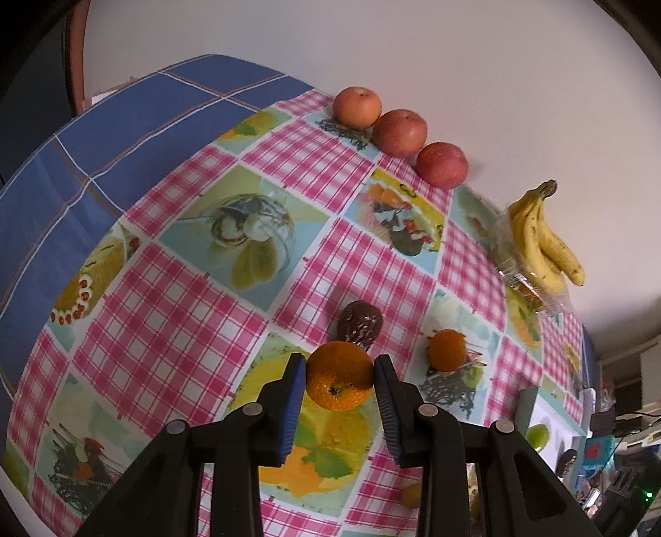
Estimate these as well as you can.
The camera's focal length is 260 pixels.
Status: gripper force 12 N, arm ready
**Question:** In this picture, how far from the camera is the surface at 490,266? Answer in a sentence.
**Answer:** The picture puts the surface at 490,266 at a depth of 12.7 in.

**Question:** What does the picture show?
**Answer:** A black gripper is around an orange fruit above a table with a patterned cloth, with red fruits, bananas and other items nearby.

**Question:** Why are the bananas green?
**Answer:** They aren't green; they're yellow.

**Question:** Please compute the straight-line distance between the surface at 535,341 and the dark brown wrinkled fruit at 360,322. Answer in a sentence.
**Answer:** The Euclidean distance from the surface at 535,341 to the dark brown wrinkled fruit at 360,322 measures 12.3 in.

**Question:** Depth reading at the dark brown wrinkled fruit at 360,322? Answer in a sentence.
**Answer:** The range from the camera to the dark brown wrinkled fruit at 360,322 is 7.2 in.

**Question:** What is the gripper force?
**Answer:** 12 N

